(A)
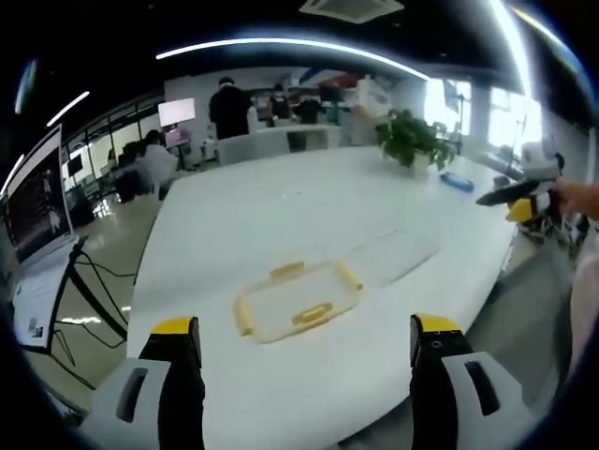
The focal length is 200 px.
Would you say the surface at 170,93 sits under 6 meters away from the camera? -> Yes.
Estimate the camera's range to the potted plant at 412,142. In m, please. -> 0.685 meters.
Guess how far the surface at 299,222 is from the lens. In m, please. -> 0.503 meters.
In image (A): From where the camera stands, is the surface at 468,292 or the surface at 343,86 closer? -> The surface at 468,292.
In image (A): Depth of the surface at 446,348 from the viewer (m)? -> 0.056 meters.
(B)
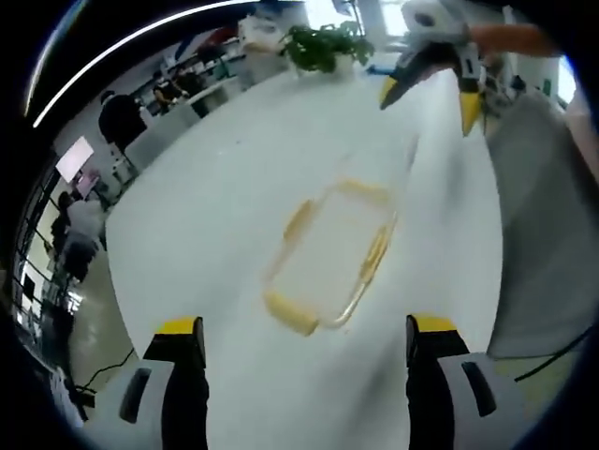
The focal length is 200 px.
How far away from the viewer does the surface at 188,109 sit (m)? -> 0.798 meters.
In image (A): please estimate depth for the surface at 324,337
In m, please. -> 0.246 meters.
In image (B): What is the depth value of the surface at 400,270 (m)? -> 0.196 meters.
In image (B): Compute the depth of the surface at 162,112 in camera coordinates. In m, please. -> 2.649 meters.
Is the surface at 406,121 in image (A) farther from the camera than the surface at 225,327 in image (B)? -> Yes.
